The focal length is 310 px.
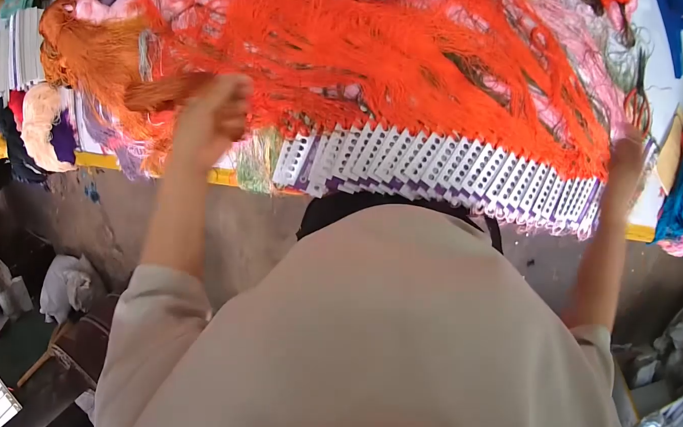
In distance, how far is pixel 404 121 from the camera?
0.514 meters

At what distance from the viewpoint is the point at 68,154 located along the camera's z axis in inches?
28.81

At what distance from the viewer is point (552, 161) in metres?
0.491

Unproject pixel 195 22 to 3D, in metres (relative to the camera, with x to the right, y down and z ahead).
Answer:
(-0.278, -0.373, 0.474)

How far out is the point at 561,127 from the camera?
0.464m

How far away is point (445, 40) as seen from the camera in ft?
1.457

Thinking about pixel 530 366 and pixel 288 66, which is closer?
pixel 530 366

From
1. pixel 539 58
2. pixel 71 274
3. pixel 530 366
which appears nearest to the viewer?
pixel 530 366

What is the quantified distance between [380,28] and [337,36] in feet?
0.248

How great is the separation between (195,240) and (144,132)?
16.32 inches

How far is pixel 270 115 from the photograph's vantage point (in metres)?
0.551

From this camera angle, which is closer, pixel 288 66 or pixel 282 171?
pixel 288 66

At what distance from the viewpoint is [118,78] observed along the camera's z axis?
1.537 ft

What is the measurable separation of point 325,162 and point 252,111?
182mm

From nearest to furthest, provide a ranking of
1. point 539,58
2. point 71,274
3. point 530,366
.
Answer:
1. point 530,366
2. point 539,58
3. point 71,274

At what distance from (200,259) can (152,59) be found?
42.8 centimetres

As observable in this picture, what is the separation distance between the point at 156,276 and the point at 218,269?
1.445 metres

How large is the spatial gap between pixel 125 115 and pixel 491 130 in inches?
29.45

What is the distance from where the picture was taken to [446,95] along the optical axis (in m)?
0.486

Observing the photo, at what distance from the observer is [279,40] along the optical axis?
1.617 feet

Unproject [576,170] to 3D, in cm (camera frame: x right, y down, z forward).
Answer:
(47.5, -7.6, 48.8)

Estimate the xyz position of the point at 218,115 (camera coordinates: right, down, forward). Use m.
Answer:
(-0.148, -0.118, 0.343)

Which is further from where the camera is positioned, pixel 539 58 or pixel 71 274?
pixel 71 274
